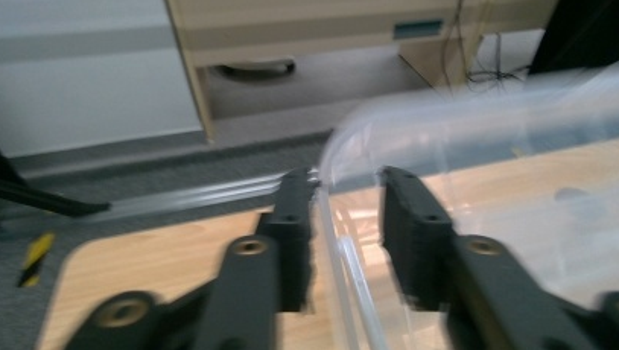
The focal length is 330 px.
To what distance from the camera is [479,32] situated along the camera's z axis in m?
1.407

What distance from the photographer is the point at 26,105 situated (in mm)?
1106

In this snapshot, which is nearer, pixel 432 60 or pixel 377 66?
pixel 432 60

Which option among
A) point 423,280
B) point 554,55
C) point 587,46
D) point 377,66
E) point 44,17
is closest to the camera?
point 423,280

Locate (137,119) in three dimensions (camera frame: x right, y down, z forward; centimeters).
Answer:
(-64.5, -20.9, 124.3)

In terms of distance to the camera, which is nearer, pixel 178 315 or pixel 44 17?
pixel 178 315

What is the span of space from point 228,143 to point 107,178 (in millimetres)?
468

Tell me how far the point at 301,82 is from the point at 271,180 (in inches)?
28.23

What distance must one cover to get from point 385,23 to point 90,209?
1.255 m

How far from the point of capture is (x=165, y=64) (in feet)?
3.720

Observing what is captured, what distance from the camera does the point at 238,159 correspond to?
1320mm

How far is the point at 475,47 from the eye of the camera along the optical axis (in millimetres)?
1460

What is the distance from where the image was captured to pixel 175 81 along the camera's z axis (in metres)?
1.181

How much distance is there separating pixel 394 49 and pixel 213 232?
6.433 feet

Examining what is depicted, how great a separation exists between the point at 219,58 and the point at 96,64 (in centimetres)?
39.3

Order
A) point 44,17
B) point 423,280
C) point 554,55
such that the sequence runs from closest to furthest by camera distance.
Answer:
point 423,280 < point 44,17 < point 554,55

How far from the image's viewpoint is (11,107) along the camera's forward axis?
1.100 metres

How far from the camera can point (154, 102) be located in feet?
3.992

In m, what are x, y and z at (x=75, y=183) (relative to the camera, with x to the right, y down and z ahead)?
(-0.862, 0.031, 1.218)

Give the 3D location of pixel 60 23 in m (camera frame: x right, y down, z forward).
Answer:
(-0.734, -0.446, 0.976)

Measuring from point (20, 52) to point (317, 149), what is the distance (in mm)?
1006

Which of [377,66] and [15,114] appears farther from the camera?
[377,66]

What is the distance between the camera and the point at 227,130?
57.05 inches
